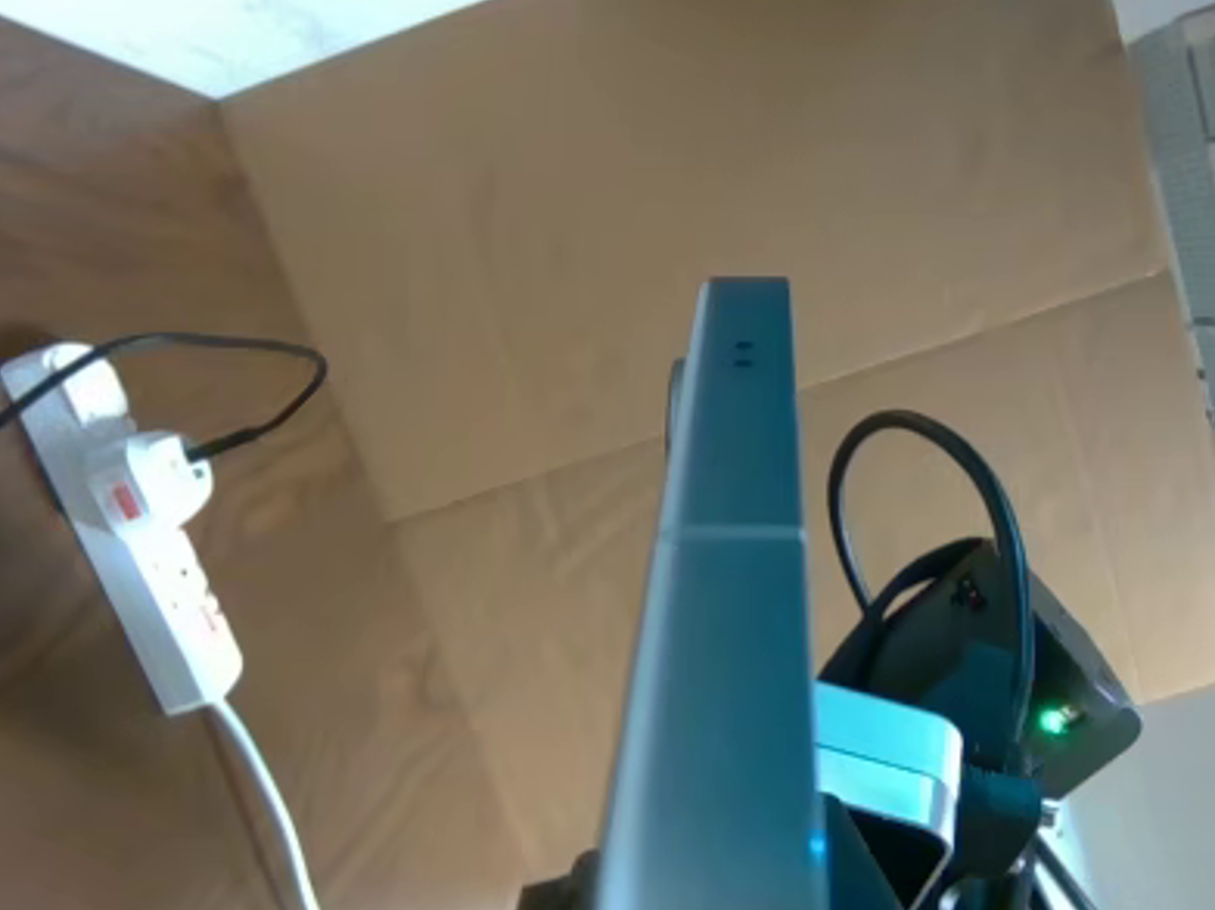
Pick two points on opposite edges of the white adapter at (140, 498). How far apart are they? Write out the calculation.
True size ≈ 18.6 cm
Edges: (78, 373), (232, 681)
Apparent size = √((232 − 78)² + (681 − 373)²) = 344 px
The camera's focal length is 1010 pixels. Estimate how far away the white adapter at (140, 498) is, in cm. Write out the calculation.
Distance from the camera = focal length × true size / apparent size = 1010 × 18.6 / 344 = 54.6 cm
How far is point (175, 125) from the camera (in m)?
0.791
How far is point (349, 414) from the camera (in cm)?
94.9
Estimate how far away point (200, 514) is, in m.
0.652
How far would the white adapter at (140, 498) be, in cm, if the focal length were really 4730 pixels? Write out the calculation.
Distance from the camera = focal length × true size / apparent size = 4730 × 18.6 / 344 = 255.8 cm
